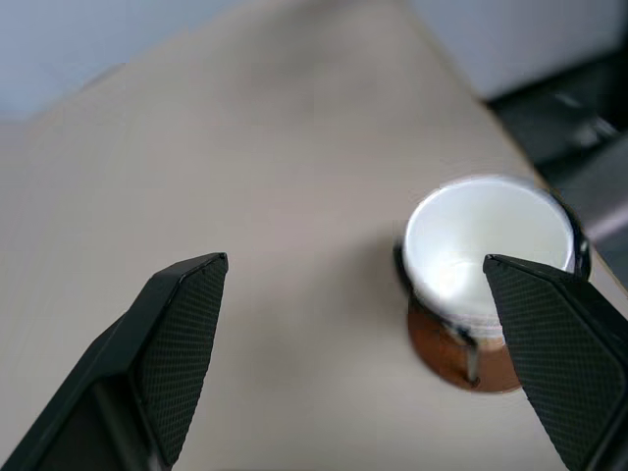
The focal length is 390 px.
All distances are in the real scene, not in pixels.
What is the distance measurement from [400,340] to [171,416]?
257 mm

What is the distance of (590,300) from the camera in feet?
0.228

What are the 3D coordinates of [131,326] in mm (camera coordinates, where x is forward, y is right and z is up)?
(64, -30, -15)

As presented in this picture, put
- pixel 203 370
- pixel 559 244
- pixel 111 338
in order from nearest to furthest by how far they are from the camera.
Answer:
1. pixel 111 338
2. pixel 203 370
3. pixel 559 244

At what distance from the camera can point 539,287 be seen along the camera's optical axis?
0.259ft

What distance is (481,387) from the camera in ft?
0.859

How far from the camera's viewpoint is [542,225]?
0.737ft

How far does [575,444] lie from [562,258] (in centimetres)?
16.4

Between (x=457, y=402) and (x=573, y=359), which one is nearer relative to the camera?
(x=573, y=359)

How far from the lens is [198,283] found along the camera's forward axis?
0.082 meters

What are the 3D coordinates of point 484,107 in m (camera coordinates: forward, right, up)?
(0.382, 0.168, 0.130)

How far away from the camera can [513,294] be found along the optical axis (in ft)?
0.296

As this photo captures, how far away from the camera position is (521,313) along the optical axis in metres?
0.086

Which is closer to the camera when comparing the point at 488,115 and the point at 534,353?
the point at 534,353

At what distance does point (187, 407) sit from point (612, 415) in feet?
0.242

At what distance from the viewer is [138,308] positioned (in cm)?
6.8

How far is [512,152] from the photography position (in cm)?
35.0

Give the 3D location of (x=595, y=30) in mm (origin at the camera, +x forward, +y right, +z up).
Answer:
(974, 714, 531)

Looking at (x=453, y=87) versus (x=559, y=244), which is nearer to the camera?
(x=559, y=244)

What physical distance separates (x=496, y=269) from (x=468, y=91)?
35.3cm

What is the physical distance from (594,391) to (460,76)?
1.347 feet

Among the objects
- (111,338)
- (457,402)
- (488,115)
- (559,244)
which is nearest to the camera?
(111,338)
